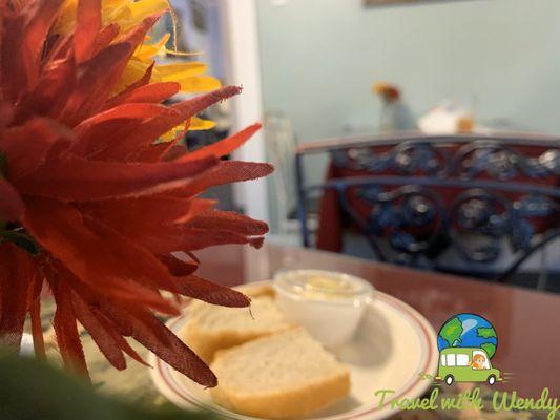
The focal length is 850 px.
i wonder if the white ramekin is wider than 10 cm

no

